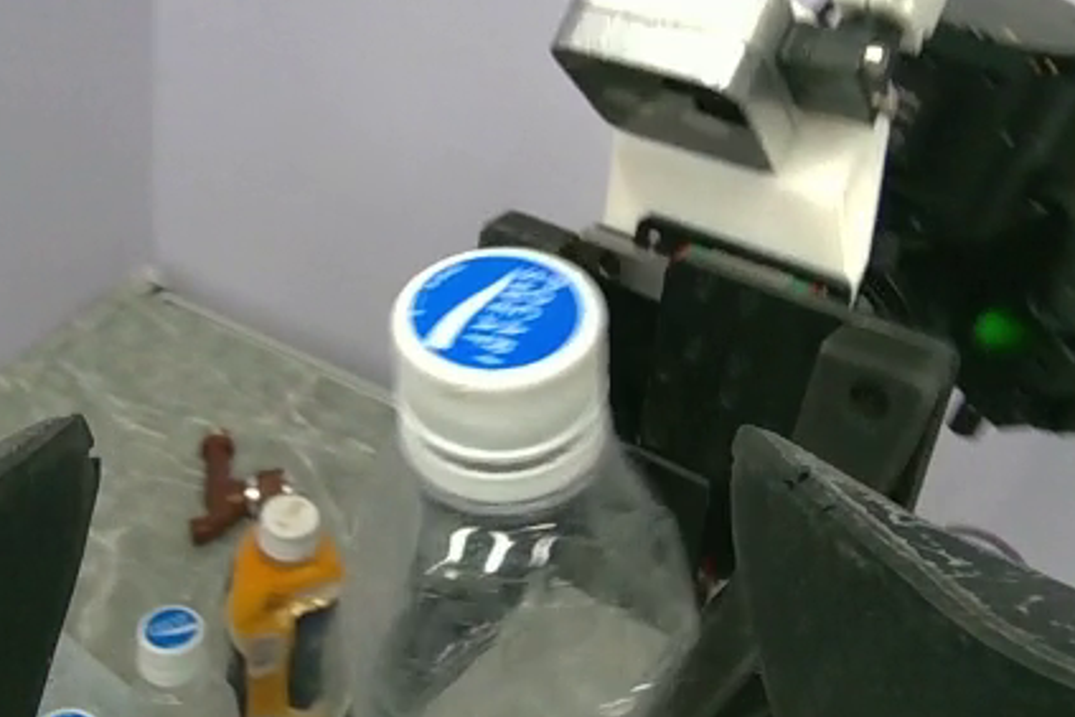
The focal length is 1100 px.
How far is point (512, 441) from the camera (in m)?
0.153
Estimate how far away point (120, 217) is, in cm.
100.7
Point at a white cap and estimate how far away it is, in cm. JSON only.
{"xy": [499, 314], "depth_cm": 15.5}
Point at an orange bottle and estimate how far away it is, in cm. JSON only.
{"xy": [288, 573], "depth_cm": 56.6}
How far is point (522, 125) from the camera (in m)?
0.844
